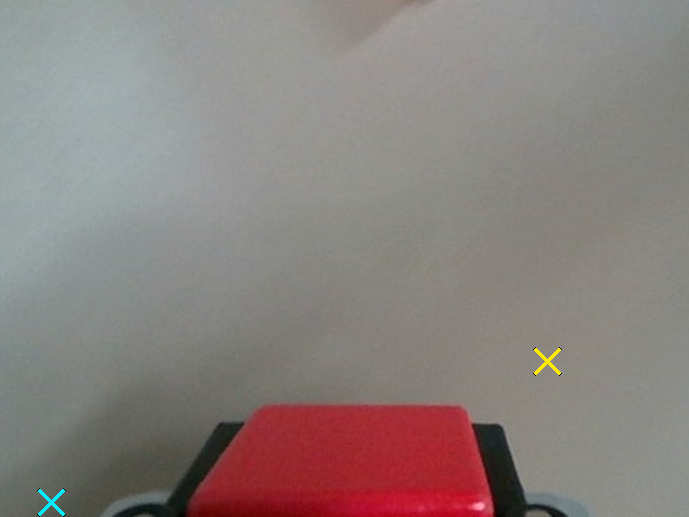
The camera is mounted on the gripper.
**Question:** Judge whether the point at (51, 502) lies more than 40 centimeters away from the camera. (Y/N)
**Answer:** N.

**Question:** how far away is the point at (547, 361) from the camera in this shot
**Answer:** Roughly 34.7 centimeters.

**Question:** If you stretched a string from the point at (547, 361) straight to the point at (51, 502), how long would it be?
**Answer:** Roughly 22.9 centimeters.

